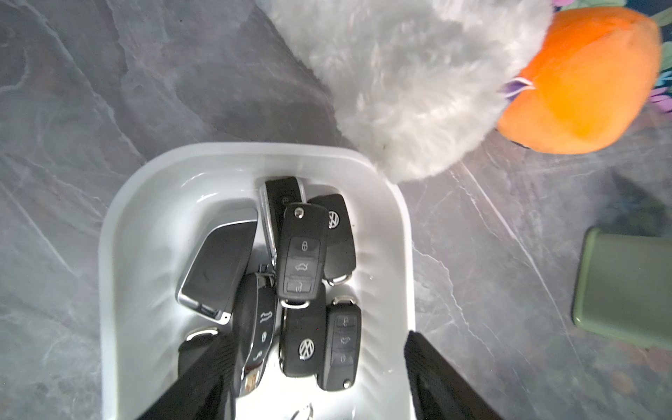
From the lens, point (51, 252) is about 15 cm away.
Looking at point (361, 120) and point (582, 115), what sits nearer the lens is point (361, 120).
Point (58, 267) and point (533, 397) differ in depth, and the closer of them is point (58, 267).
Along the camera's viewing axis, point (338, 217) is 19 cm out.
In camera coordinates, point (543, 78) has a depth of 18 cm.
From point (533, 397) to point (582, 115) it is 30 cm.
